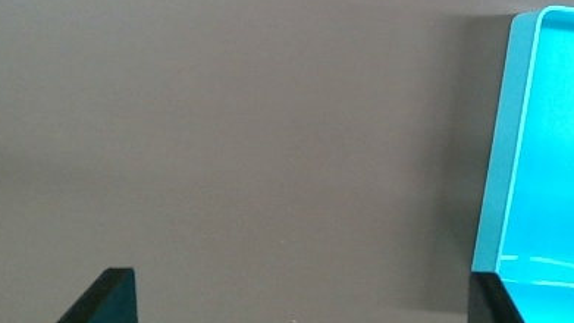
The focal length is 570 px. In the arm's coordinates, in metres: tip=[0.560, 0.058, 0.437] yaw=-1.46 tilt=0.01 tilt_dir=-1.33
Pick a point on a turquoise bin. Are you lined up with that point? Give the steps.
Turquoise bin: pixel (505, 150)
Where the gripper would land: (326, 87)
Gap right in the picture ≈ 0.178 m
Gap up in the picture ≈ -0.059 m
Picture right, in the arm's axes = (cos(yaw), sin(yaw)) = (cos(-1.46), sin(-1.46)) = (0.111, -0.994)
Picture up, in the arm's axes = (-sin(yaw), cos(yaw)) = (0.994, 0.111)
Move = gap right × picture right + gap up × picture up = 0.178 × (0.111, -0.994) + (-0.059) × (0.994, 0.111) = (-0.039, -0.183) m
Goal = tip + move = (0.560, 0.058) + (-0.039, -0.183) = (0.521, -0.125) m
Length of the move = √((-0.039)² + (-0.183)²) = 0.187 m
Lined up (within 0.02 m)? 0.187 ≥ 0.02, so no
